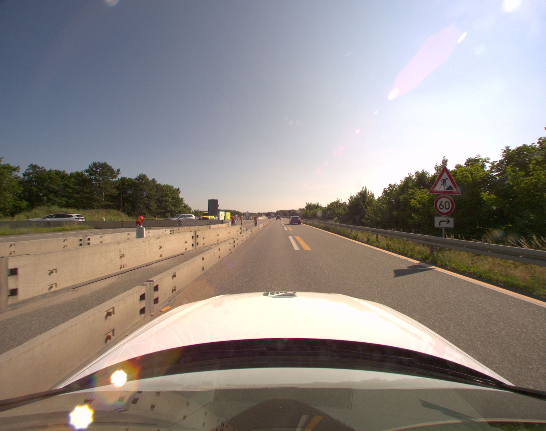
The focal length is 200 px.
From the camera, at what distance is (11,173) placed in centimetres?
3716

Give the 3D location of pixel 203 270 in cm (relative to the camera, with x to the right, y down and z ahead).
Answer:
(-193, 145, 534)

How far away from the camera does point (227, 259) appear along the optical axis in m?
7.20

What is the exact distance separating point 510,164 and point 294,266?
11.6 meters

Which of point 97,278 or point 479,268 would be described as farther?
point 479,268

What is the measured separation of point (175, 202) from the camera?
182 ft

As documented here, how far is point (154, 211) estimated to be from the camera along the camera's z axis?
4850 cm

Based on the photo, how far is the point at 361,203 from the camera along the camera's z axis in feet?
78.0

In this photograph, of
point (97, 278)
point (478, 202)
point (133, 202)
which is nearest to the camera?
point (97, 278)

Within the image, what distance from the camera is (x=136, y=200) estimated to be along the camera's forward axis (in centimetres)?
4913

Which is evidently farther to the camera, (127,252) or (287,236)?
(287,236)

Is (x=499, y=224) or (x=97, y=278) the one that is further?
(x=499, y=224)

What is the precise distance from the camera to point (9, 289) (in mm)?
3435

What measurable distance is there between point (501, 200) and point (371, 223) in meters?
8.93

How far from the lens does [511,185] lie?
791cm

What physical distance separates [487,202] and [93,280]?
45.4 feet

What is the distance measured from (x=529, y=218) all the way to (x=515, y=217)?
2.07m

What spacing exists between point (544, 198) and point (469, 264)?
396 cm

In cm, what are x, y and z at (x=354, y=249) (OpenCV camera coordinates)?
(349, 154, 920)

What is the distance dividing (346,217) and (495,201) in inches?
670

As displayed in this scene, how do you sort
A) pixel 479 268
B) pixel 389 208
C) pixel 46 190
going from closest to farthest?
1. pixel 479 268
2. pixel 389 208
3. pixel 46 190

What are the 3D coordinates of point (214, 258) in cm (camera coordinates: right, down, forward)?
(-195, 135, 636)

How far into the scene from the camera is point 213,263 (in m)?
5.63
